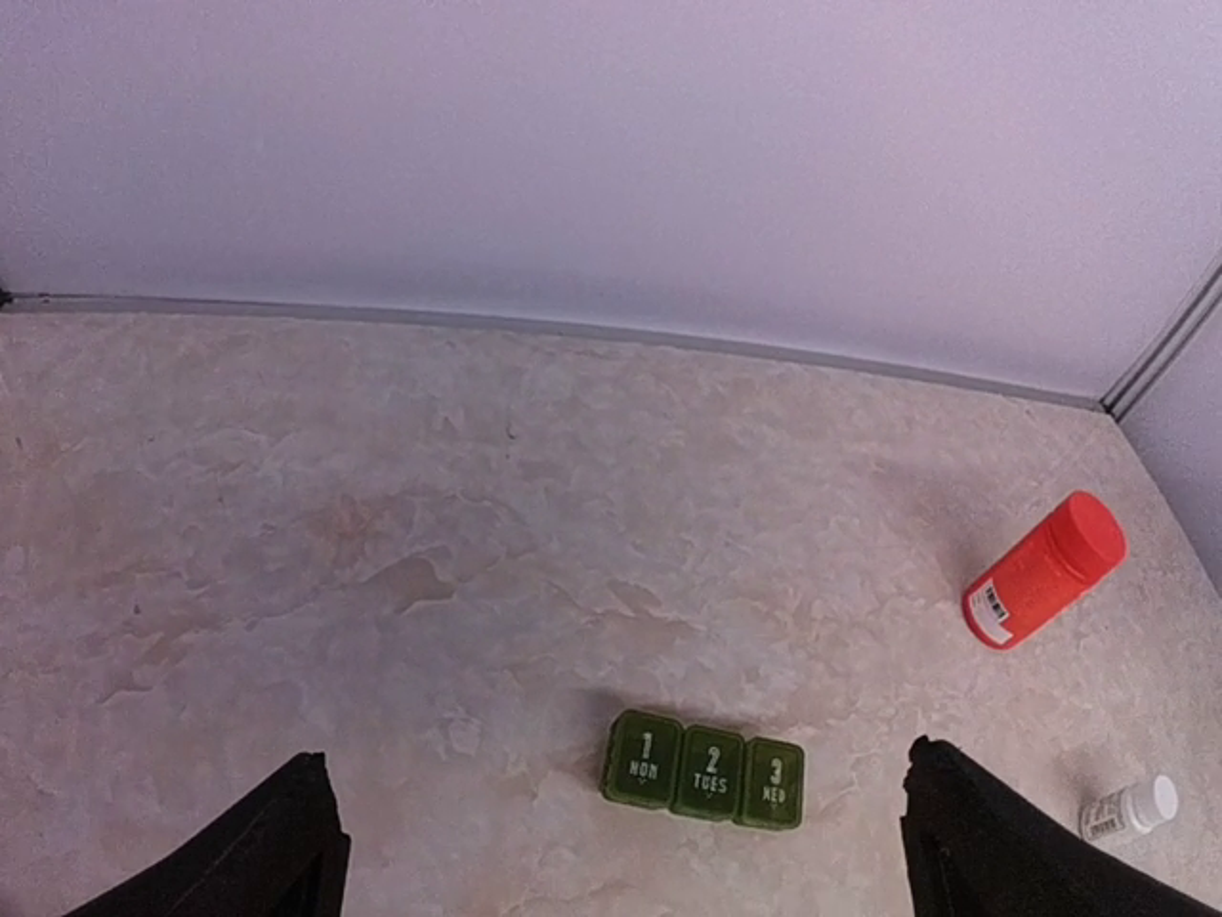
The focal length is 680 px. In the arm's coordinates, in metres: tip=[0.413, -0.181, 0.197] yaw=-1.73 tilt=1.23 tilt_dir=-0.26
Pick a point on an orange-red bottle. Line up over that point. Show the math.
Orange-red bottle: pixel (1075, 545)
Spot straight below the gripper: (490, 902)
Offset right in the picture ~ 0.291 m
Offset up in the picture ~ 0.151 m
Picture right, in the arm's axes = (cos(yaw), sin(yaw)) = (cos(-1.73), sin(-1.73)) = (-0.159, -0.987)
Picture up, in the arm's axes = (-sin(yaw), cos(yaw)) = (0.987, -0.159)
Move = offset right * picture right + offset up * picture up = 0.291 * (-0.159, -0.987) + 0.151 * (0.987, -0.159) = (0.103, -0.311) m
Target = tip + move = (0.413, -0.181) + (0.103, -0.311) = (0.516, -0.492) m
Distance to move = sqrt(0.103**2 + (-0.311)**2) = 0.328 m
Lined up before the move (within 0.02 m)? 0.328 >= 0.02, so no
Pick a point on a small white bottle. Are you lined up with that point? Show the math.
Small white bottle: pixel (1135, 810)
Spot straight below the gripper: (490, 902)
Offset right in the picture ~ 0.350 m
Offset up in the picture ~ 0.008 m
Picture right, in the arm's axes = (cos(yaw), sin(yaw)) = (cos(-1.73), sin(-1.73)) = (-0.159, -0.987)
Picture up, in the arm's axes = (-sin(yaw), cos(yaw)) = (0.987, -0.159)
Move = offset right * picture right + offset up * picture up = 0.350 * (-0.159, -0.987) + 0.008 * (0.987, -0.159) = (-0.048, -0.347) m
Target = tip + move = (0.413, -0.181) + (-0.048, -0.347) = (0.365, -0.528) m
Distance to move = sqrt((-0.048)**2 + (-0.347)**2) = 0.350 m
Lined up (within 0.02 m)? 0.350 >= 0.02, so no
